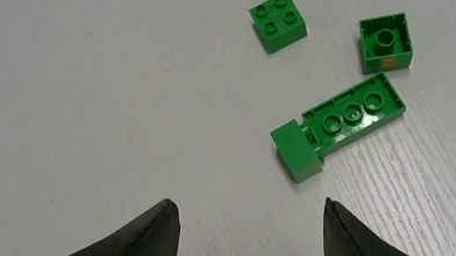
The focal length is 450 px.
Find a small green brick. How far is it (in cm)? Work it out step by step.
Position in the image: (277, 19)
Edge pixels: (268, 2), (289, 44)
Span in pixels = √((289 - 268)² + (44 - 2)²) = 47 px
Real span ≈ 3.5 cm
Depth = focal length × real span / span in pixels = 450 × 3.5 / 47 = 33.5 cm
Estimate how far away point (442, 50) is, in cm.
31.9
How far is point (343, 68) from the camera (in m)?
0.330
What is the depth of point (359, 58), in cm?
33.0
